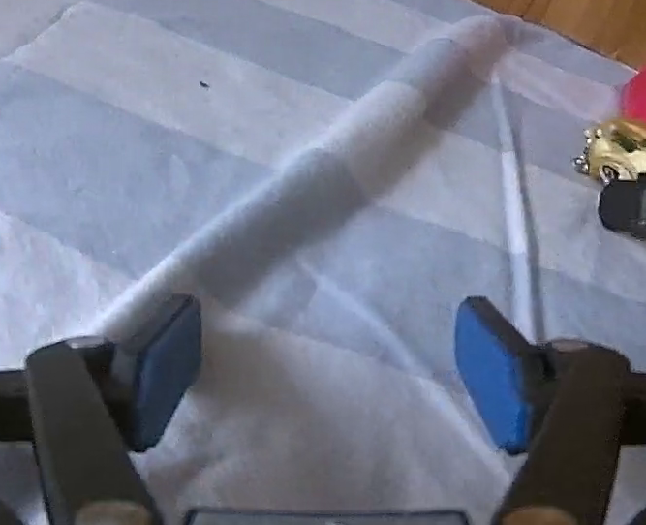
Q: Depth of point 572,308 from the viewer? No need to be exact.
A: 21 centimetres
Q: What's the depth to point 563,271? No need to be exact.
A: 22 centimetres
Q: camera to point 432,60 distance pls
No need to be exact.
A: 29 centimetres
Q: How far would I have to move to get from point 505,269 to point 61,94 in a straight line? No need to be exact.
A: 15 centimetres
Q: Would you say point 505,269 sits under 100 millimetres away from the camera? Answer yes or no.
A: no
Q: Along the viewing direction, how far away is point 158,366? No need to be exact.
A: 12 centimetres
